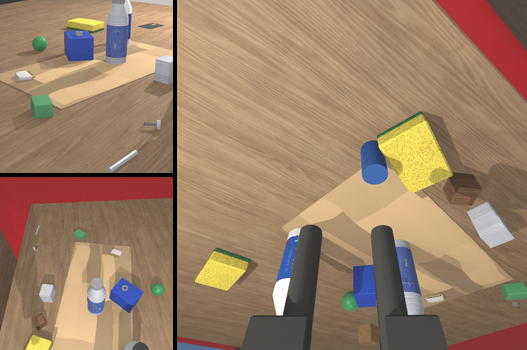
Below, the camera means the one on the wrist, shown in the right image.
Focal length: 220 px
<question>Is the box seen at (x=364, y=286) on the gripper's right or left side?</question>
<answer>right</answer>
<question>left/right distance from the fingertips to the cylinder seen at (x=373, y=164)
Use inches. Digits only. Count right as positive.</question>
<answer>1.1</answer>
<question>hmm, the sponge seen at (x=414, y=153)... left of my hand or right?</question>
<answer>right</answer>
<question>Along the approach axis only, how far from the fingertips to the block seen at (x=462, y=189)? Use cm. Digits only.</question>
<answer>12.0</answer>
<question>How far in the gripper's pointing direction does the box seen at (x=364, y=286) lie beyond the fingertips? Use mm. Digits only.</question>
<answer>110</answer>
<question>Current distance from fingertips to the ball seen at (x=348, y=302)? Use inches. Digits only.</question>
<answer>17.2</answer>
